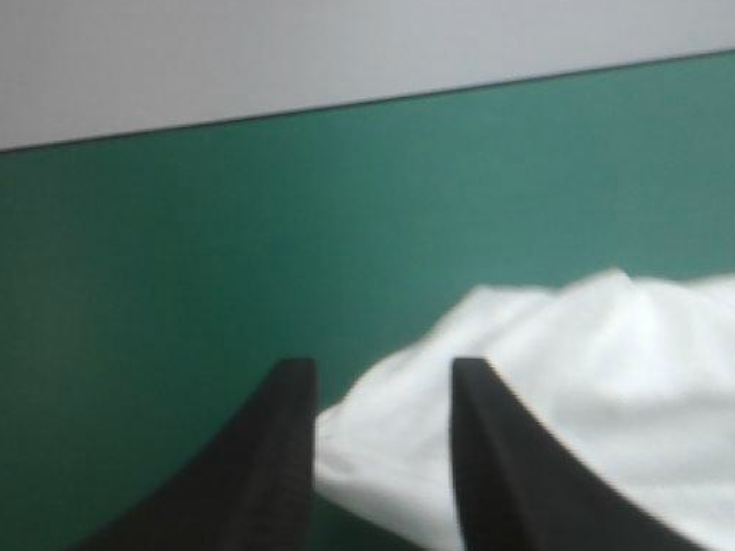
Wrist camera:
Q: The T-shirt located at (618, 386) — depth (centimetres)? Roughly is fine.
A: About 20 centimetres from the camera.
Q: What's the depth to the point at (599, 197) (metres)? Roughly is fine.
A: Estimated at 0.23 metres.
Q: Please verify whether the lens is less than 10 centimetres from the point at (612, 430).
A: No
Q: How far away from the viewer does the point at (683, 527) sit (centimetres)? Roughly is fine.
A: The point at (683, 527) sits about 20 centimetres away.
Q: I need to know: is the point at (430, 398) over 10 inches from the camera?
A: No
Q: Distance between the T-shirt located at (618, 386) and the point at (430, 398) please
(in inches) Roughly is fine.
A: It comes to 2 inches.
